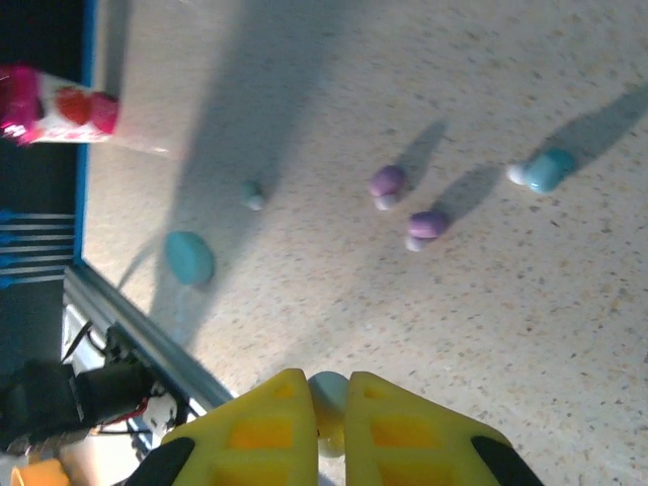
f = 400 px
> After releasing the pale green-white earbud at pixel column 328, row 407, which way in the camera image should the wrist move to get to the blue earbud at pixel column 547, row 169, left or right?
right
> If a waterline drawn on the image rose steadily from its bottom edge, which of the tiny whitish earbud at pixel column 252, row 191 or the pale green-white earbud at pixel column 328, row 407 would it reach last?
the tiny whitish earbud
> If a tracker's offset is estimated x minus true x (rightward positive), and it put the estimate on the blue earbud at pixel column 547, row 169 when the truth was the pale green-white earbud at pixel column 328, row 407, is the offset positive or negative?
positive
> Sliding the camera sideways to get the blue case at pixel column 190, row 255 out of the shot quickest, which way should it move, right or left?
right
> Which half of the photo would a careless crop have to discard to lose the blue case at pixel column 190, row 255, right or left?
left
